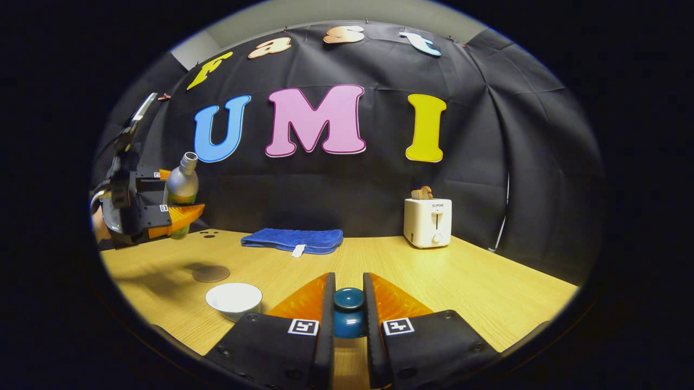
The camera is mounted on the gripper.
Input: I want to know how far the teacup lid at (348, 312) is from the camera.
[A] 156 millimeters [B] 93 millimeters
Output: B
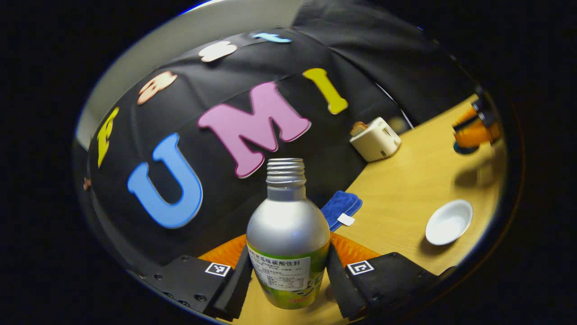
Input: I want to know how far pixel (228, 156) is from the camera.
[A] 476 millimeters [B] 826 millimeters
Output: A
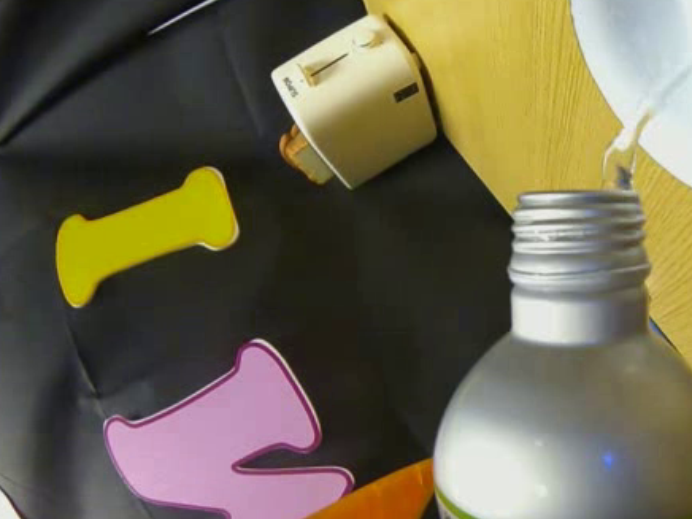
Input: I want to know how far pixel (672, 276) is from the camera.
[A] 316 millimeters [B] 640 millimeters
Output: A
